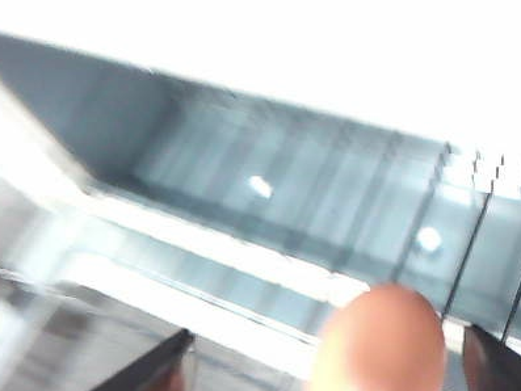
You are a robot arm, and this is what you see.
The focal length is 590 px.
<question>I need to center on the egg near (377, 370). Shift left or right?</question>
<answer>right</answer>
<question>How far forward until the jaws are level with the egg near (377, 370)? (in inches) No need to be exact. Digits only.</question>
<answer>2</answer>
